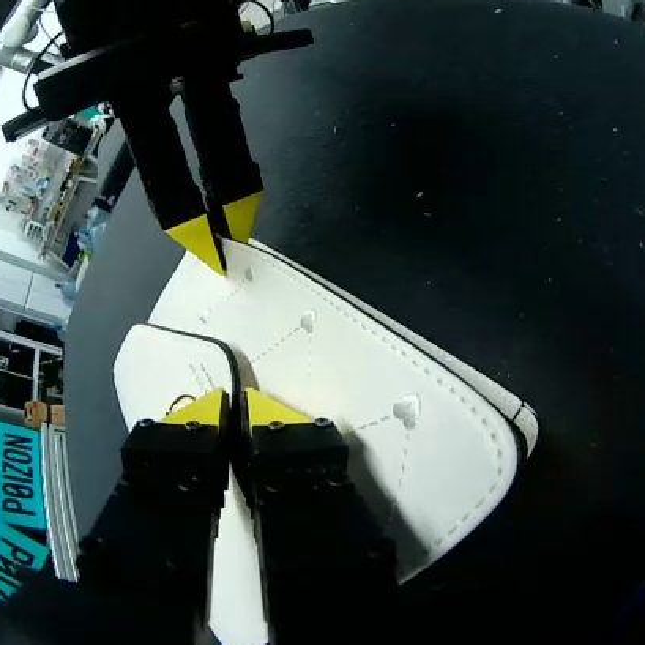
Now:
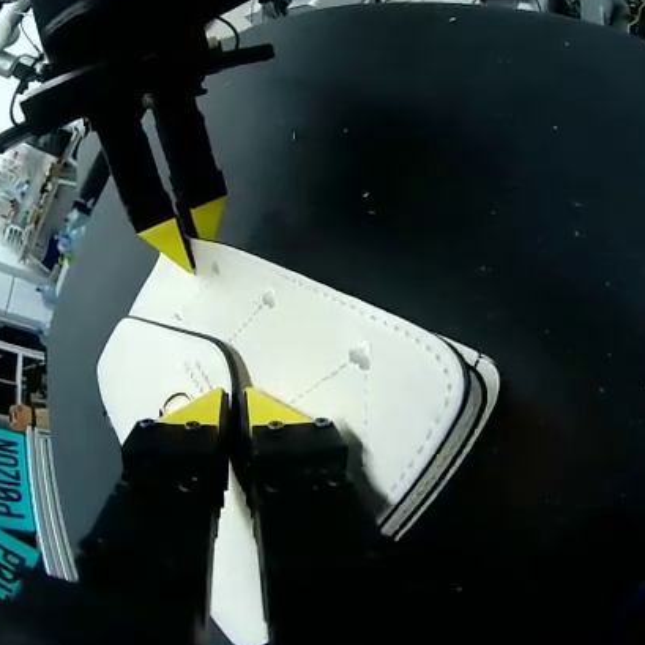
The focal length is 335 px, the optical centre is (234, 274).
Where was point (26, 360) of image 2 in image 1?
[43, 355]
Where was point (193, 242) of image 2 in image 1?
[225, 242]
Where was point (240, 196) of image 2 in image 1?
[277, 192]
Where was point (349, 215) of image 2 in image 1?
[399, 215]
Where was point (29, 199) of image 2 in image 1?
[49, 196]
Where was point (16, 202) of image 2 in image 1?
[36, 199]
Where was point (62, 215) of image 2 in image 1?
[82, 211]
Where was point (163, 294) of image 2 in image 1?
[187, 294]
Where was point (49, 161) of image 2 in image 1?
[70, 158]
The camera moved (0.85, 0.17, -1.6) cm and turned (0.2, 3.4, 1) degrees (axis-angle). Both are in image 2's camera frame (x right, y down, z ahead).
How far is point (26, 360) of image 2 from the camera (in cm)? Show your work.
Same point in image 1: (43, 355)
Lens distortion: too large to triangulate
Depth ≈ 315.9 cm
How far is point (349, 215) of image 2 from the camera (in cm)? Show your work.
Same point in image 1: (399, 215)
Lens distortion: too large to triangulate
Depth ≈ 15.1 cm
